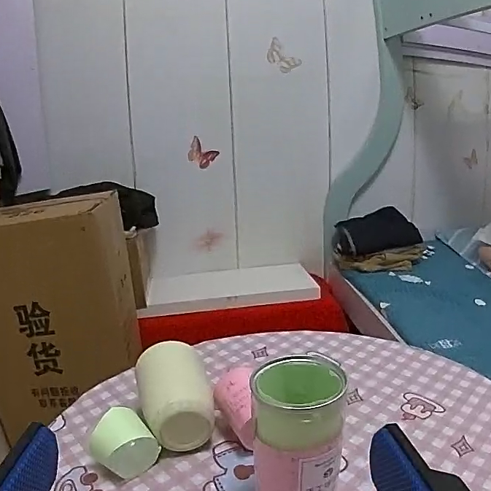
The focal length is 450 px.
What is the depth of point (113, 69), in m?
1.535
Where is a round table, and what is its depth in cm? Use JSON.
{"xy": [469, 422], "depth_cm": 42.1}
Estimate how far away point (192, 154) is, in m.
1.699
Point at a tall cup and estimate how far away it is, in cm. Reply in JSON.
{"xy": [298, 447], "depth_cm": 28.9}
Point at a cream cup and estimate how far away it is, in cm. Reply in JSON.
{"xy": [174, 396], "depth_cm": 42.0}
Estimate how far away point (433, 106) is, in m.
1.650
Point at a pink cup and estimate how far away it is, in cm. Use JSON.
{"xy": [236, 405], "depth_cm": 42.7}
